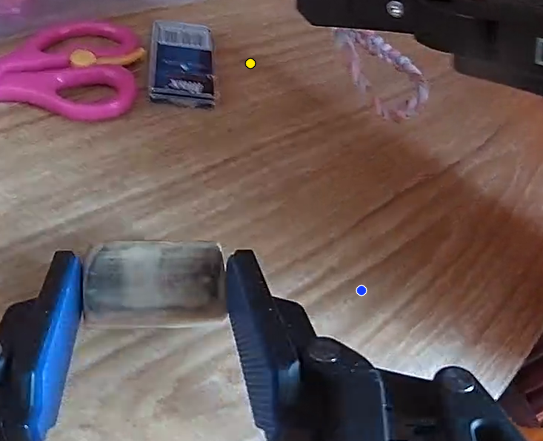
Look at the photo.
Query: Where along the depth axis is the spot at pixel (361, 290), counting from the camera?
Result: about 16.2 cm
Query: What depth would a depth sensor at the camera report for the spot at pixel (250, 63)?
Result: about 20.6 cm
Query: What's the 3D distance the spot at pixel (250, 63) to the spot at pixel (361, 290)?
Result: about 11.6 cm
